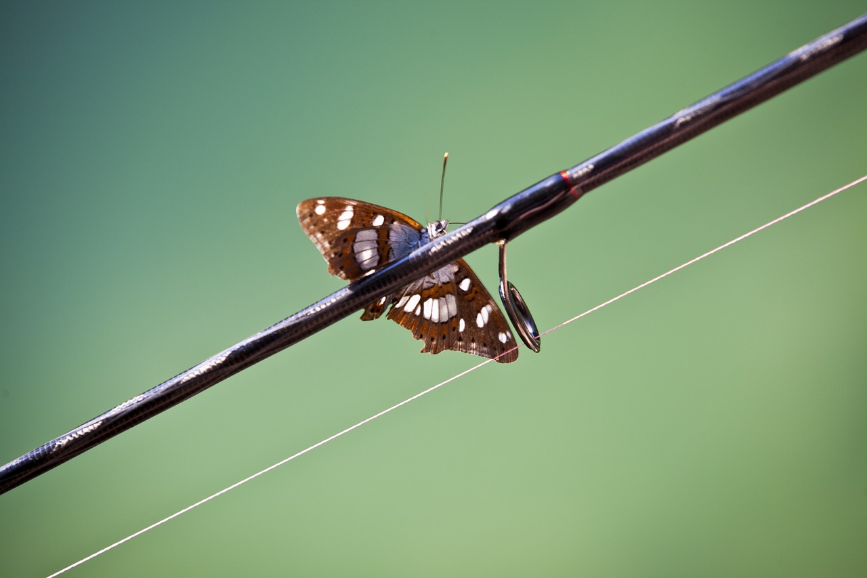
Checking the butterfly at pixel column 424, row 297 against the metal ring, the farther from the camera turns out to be the butterfly.
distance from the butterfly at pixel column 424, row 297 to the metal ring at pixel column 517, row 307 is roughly 3.0 centimeters
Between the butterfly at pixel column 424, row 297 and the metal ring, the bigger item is the butterfly.
